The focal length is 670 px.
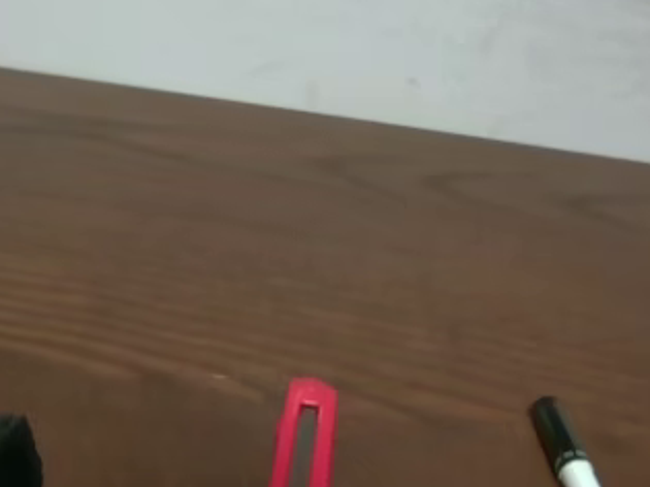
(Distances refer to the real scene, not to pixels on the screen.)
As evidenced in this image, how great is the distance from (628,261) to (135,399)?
34.2cm

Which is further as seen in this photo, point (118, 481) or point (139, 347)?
point (139, 347)

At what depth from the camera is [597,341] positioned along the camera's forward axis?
15.36 inches

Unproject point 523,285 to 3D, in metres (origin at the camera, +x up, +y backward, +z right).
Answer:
(-0.027, -0.429, 0.128)

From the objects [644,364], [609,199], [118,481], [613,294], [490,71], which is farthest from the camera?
[490,71]

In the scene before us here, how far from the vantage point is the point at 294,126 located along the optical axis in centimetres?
59.5

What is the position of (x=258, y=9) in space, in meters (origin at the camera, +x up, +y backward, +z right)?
(0.206, -0.582, -0.058)

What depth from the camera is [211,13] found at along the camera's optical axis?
0.589 m

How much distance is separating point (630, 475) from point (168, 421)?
215mm

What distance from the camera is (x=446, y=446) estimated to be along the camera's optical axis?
314 mm

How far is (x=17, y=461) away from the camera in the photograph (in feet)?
0.326

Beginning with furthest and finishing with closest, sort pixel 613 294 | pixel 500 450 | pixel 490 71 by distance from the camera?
1. pixel 490 71
2. pixel 613 294
3. pixel 500 450

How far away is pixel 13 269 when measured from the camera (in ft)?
1.283

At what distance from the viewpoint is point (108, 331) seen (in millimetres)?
356

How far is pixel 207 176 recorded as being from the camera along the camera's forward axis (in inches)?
19.96

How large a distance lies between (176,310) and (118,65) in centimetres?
34.2

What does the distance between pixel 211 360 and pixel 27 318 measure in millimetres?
101

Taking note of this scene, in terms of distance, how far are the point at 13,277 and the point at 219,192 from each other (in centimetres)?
15.5

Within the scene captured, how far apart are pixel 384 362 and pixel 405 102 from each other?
12.63 inches

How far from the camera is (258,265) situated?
42.0 cm

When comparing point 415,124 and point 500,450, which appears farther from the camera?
point 415,124

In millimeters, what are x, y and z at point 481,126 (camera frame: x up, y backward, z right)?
(108, -615, 146)
